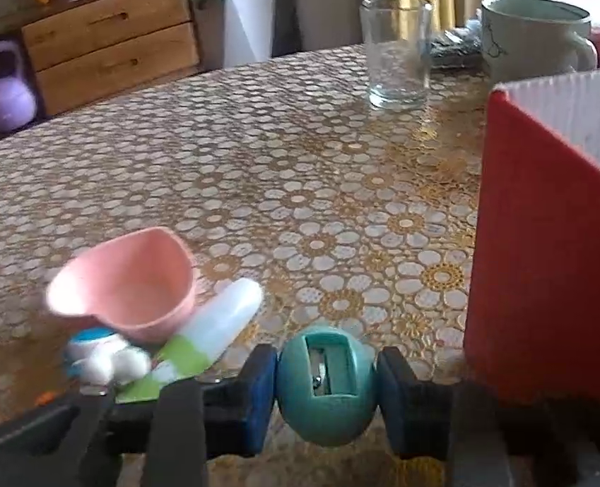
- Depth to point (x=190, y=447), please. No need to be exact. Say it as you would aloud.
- seventy-two millimetres
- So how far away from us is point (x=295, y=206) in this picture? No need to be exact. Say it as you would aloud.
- two hundred ninety-six millimetres
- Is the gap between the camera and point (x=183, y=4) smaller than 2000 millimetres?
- yes
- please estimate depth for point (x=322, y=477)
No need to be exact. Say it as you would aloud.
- one hundred sixty-three millimetres
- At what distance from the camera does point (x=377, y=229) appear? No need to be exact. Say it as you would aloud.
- two hundred seventy millimetres
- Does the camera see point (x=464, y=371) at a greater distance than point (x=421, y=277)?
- no
